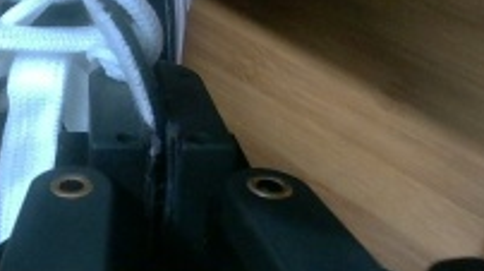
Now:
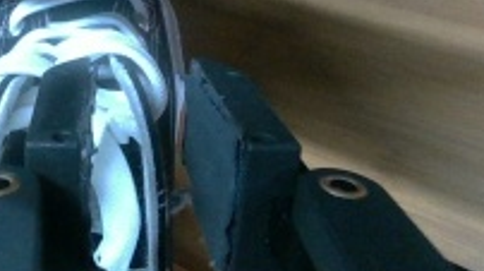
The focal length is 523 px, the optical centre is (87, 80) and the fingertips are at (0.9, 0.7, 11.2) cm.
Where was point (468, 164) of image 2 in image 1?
[476, 102]
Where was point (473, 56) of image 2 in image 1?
out of view
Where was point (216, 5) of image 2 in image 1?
out of view
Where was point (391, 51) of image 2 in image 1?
out of view
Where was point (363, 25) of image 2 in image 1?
out of view
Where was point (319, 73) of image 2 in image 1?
out of view
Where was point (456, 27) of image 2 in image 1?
out of view
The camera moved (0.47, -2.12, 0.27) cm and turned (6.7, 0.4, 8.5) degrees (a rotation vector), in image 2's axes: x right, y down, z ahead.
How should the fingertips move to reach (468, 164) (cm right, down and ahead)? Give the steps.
Same point in image 1: (476, 102)
Lens distortion: small
Corrected for the turn = (476, 102) rotated by (-6.7, -0.4, -8.5) degrees = (476, 105)
Shift in y = 105 - 164 = -59 px
Pixels from centre = 105 - 80 = 25 px
Depth = (focal length * move down - pixels from centre * move ahead) / shift = (523 * (-2.12) - 25 * 0.27) / (-59) = (-1108.76 - 6.75) / (-59) = -1115.51 / (-59) = 18.9 cm
Right of the camera: about 13.9 cm
Down from the camera: about 3.1 cm
Offset = (right, down, depth) - fingertips = (13.9, 3.1, 18.9) - (0.9, 0.7, 11.2) = (13.0, 2.4, 7.7) cm
Would closing now pinch that exact spot? no
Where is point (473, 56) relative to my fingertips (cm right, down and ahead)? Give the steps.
Same point in image 1: out of view, so can't triangulate
Depth by eye: about 22.0 cm
Right of the camera: about 16.4 cm
Down from the camera: about -1.0 cm
Offset = (right, down, depth) - fingertips = (16.4, -1.0, 22.0) - (0.9, 0.7, 11.2) = (15.5, -1.7, 10.8) cm
Would closing now pinch that exact spot? no
